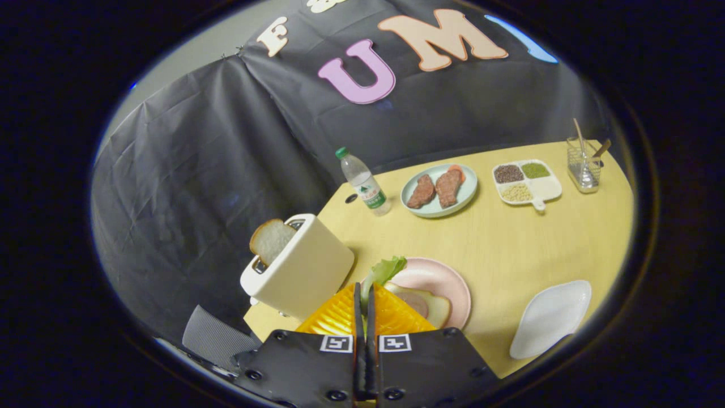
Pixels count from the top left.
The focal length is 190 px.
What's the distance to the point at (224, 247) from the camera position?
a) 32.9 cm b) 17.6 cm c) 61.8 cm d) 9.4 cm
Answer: c)
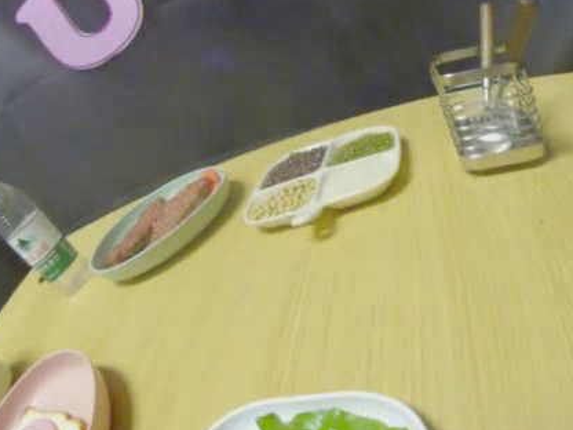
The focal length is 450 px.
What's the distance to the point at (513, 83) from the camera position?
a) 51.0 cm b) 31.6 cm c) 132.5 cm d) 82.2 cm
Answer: b)
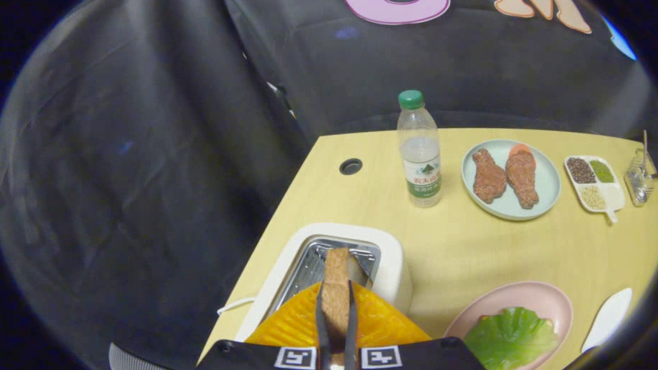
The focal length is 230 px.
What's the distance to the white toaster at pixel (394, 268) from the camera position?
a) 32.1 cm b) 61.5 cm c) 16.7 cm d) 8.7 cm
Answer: c)
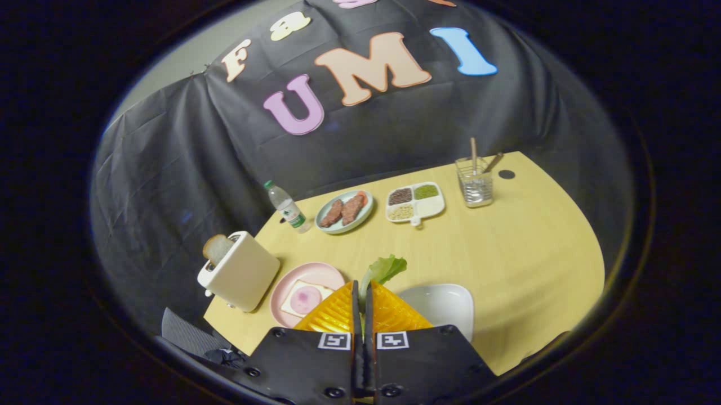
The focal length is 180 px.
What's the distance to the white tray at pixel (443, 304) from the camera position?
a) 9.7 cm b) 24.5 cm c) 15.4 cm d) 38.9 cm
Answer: b)
